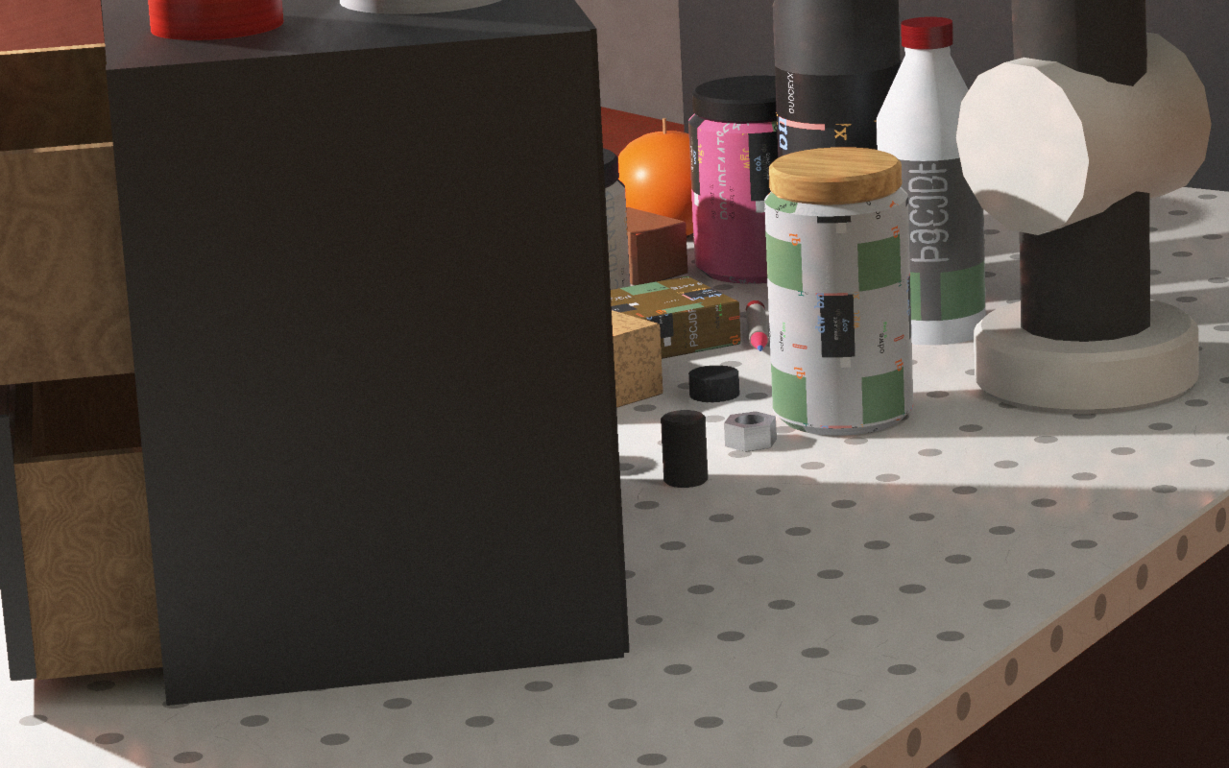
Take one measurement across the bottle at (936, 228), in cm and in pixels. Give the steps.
True span ≈ 19.3 cm
Opposite edges: (910, 18), (951, 343)
Span in pixels = √((951 − 910)² + (343 − 18)²) = 328 px
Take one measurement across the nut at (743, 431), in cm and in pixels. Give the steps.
True span ≈ 2.8 cm
Opposite edges: (724, 433), (776, 429)
Span in pixels = √((776 − 724)² + (433 − 429)²) = 52 px
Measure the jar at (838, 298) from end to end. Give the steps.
True span ≈ 15.7 cm
Opposite edges: (834, 148), (843, 435)
Span in pixels = √((843 − 834)² + (435 − 148)²) = 287 px
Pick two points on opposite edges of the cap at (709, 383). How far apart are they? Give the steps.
True span ≈ 2.8 cm
Opposite edges: (689, 383), (738, 383)
Span in pixels = 738 − 689 = 49 px
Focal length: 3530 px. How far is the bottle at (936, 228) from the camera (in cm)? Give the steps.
Distance from the camera = focal length × true span ÷ span in pixels = 3530 × 19.3 ÷ 328 = 207.7 cm
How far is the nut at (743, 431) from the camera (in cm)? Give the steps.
Distance from the camera = focal length × true span ÷ span in pixels = 3530 × 2.8 ÷ 52 = 190.1 cm
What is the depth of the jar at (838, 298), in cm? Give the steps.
Distance from the camera = focal length × true span ÷ span in pixels = 3530 × 15.7 ÷ 287 = 193.1 cm
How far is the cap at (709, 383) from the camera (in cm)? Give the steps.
Distance from the camera = focal length × true span ÷ span in pixels = 3530 × 2.8 ÷ 49 = 201.7 cm
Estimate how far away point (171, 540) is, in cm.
158.5
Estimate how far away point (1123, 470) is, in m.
1.85
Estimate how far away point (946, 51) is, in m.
2.05
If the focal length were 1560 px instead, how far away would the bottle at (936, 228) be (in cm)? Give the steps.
Distance from the camera = focal length × true span ÷ span in pixels = 1560 × 19.3 ÷ 328 = 91.8 cm
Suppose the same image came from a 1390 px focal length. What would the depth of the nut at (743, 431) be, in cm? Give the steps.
Distance from the camera = focal length × true span ÷ span in pixels = 1390 × 2.8 ÷ 52 = 74.8 cm
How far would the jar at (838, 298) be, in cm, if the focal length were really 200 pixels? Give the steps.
Distance from the camera = focal length × true span ÷ span in pixels = 200 × 15.7 ÷ 287 = 10.9 cm
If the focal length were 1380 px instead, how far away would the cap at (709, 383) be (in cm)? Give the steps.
Distance from the camera = focal length × true span ÷ span in pixels = 1380 × 2.8 ÷ 49 = 78.9 cm
